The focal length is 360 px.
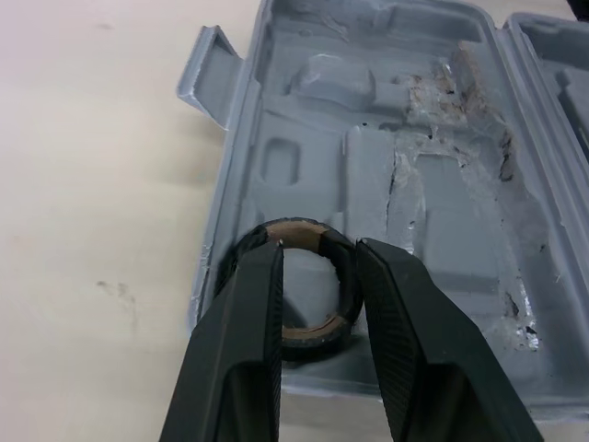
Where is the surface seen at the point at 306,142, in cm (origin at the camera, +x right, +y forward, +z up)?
(0.5, 14.7, 3.3)

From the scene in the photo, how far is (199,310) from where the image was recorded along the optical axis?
0.10 m

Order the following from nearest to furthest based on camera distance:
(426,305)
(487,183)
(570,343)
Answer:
(426,305) → (570,343) → (487,183)

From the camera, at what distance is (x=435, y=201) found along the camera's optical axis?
13.7cm

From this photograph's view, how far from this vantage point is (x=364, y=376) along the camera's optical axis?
9.6 centimetres

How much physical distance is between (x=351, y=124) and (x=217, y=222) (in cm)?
7.4

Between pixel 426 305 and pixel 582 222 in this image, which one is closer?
pixel 426 305

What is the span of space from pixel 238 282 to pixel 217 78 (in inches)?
3.73

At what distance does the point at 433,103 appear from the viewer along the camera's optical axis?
0.17 metres

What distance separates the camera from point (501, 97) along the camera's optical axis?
166 mm

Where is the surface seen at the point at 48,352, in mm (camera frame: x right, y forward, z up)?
(-72, 106, -38)

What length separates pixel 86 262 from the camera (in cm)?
12.1

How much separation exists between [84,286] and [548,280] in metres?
0.15

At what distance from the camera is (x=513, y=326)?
115mm

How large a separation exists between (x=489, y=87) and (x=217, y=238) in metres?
0.15

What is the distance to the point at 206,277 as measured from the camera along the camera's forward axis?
0.11 meters

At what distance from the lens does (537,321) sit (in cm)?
11.7

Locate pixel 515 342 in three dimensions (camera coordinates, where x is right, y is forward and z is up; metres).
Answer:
(0.070, 0.112, -0.037)

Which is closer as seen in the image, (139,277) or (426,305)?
(426,305)

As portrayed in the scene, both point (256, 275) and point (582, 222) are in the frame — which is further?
point (582, 222)

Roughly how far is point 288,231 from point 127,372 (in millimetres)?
63

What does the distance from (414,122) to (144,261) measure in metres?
0.12

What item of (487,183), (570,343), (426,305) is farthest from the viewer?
(487,183)
